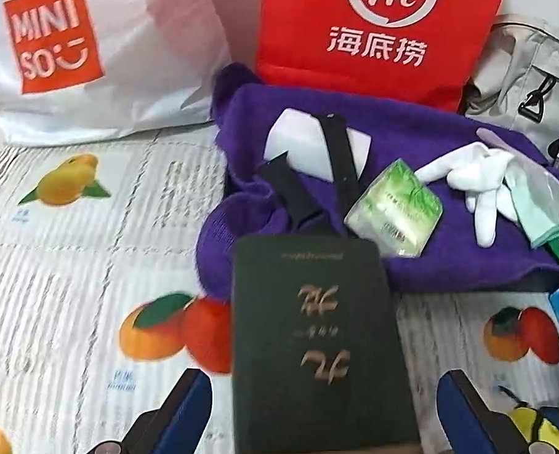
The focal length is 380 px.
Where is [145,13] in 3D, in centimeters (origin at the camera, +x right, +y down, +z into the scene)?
(-9.7, -15.3, 22.6)

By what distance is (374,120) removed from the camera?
366mm

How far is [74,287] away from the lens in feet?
0.755

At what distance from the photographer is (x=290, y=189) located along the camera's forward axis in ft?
0.939

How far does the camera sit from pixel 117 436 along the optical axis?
0.563ft

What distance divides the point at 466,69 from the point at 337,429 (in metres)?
0.370

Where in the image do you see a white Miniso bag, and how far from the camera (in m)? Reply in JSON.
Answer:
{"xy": [72, 10], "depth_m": 0.207}

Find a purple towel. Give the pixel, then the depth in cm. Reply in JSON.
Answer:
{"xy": [454, 261], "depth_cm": 23.0}

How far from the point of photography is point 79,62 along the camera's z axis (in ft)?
0.796

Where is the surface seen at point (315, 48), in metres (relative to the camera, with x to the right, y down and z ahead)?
(0.030, -0.174, 0.339)

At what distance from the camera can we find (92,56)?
242 mm

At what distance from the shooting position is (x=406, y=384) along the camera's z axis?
0.146 meters

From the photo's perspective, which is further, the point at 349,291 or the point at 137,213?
the point at 137,213

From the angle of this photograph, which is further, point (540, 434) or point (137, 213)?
point (137, 213)

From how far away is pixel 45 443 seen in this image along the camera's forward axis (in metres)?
0.160

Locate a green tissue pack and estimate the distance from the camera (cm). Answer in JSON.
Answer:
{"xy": [392, 210], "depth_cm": 25.7}

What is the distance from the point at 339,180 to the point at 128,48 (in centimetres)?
19.0

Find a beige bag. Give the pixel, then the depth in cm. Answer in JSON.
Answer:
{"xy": [522, 76], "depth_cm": 35.5}

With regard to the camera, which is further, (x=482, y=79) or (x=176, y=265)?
(x=482, y=79)

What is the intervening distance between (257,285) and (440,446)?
14.5cm

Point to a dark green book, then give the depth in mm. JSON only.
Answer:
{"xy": [319, 353], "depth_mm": 153}

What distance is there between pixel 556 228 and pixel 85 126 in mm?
426
